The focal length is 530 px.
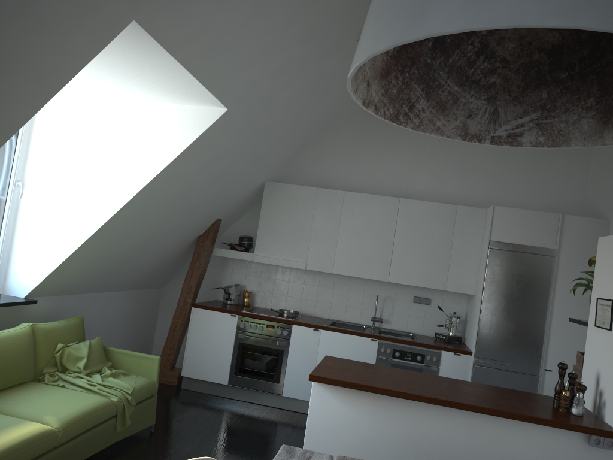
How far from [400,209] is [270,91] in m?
2.14

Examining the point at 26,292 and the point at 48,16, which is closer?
the point at 48,16

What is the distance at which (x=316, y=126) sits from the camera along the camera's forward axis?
222 inches

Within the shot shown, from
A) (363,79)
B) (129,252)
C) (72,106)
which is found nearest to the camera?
(363,79)

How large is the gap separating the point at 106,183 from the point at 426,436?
2.89 metres

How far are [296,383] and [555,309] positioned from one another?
8.65 ft

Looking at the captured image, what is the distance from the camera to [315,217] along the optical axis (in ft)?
19.1

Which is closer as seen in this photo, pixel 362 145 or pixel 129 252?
pixel 129 252

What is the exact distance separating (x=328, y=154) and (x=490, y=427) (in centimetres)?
399

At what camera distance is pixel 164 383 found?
19.0ft

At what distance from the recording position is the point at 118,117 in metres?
4.09

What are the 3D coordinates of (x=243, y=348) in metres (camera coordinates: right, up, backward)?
(-0.65, -1.24, -5.55)

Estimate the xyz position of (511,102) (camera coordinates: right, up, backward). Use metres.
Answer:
(0.53, 0.33, -1.38)

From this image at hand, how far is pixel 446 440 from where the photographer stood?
2.98 m

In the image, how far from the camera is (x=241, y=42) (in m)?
3.35

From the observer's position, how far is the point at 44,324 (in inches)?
156

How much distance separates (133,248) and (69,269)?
686 millimetres

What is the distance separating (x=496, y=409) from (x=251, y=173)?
3372mm

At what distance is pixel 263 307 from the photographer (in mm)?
6304

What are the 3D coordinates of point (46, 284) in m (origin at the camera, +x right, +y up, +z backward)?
(-2.05, -0.43, -4.19)

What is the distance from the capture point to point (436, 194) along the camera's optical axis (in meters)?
6.07

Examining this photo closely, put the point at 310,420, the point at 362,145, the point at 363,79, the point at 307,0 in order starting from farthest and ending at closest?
the point at 362,145, the point at 307,0, the point at 310,420, the point at 363,79
